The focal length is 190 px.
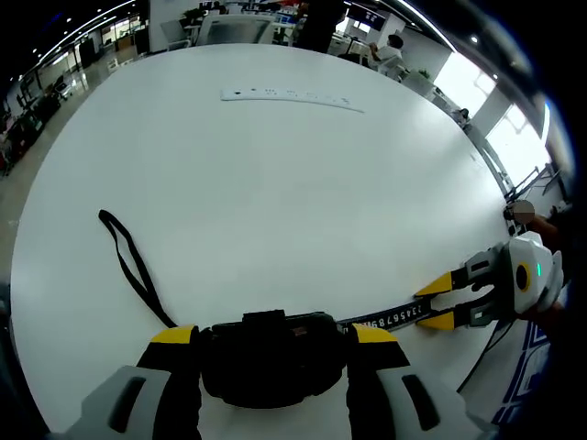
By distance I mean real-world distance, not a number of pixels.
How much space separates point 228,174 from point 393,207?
8.22 inches

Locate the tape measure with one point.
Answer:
(271, 362)

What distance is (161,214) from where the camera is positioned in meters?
0.173

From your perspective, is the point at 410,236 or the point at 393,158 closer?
the point at 410,236

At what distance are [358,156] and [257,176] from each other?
0.504ft

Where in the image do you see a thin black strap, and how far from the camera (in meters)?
(127, 262), 0.148 meters

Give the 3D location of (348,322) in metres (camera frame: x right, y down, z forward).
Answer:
(0.060, 0.080, 0.154)

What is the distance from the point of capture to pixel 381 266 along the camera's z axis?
0.618 feet

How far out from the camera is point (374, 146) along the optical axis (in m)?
0.273

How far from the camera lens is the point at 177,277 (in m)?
0.153

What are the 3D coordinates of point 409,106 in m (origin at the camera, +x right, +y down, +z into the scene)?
(0.427, -0.421, 0.436)

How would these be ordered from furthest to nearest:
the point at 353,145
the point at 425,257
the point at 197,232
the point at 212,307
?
the point at 353,145, the point at 425,257, the point at 197,232, the point at 212,307

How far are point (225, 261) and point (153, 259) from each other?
0.072 m

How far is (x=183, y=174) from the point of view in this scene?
0.195 m

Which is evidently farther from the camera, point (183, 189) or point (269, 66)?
point (269, 66)

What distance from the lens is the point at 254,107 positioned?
10.36 inches

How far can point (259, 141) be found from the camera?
23.1 centimetres

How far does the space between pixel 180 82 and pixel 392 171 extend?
0.464 m

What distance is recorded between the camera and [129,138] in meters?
0.208
